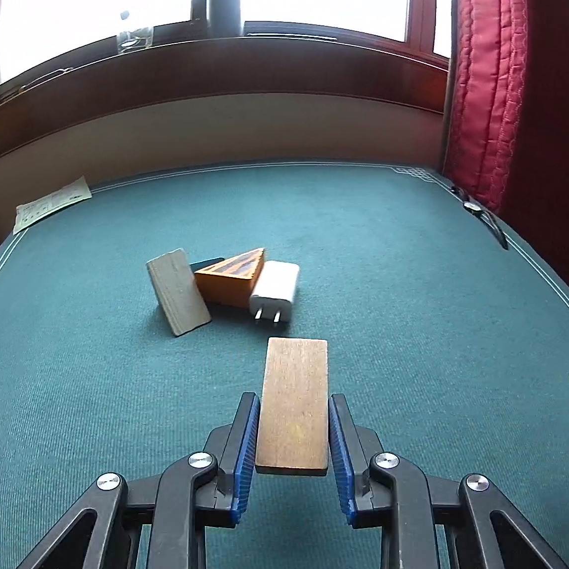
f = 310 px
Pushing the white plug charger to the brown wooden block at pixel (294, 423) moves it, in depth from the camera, closer
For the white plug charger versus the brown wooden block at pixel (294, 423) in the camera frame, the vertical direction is up.
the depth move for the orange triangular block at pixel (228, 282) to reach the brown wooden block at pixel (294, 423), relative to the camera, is closer
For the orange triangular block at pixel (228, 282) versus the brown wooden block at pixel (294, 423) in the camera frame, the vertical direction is up.
